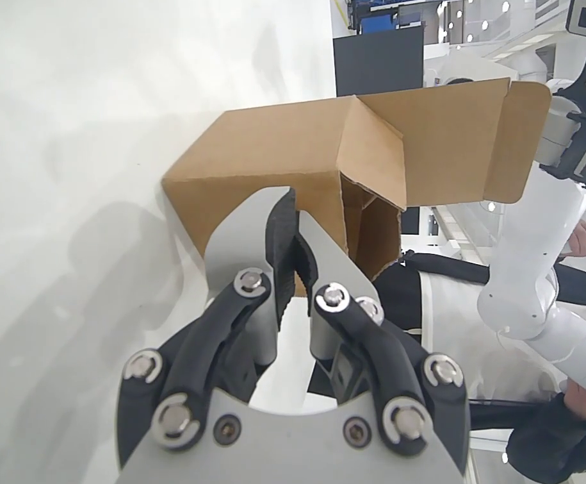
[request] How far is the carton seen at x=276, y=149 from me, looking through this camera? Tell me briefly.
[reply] From the lens, the carton seen at x=276, y=149 is about 135 millimetres away.
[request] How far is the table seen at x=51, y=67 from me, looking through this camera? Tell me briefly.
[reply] From the lens, the table seen at x=51, y=67 is about 88 millimetres away.
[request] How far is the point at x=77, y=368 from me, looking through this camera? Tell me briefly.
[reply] From the lens, the point at x=77, y=368 is about 102 millimetres away.
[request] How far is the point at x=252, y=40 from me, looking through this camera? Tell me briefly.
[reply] From the lens, the point at x=252, y=40 is about 225 millimetres away.
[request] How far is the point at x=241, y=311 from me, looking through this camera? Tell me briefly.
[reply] From the lens, the point at x=241, y=311 is about 80 millimetres away.
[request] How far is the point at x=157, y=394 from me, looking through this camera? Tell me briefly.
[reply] From the lens, the point at x=157, y=394 is about 66 millimetres away.
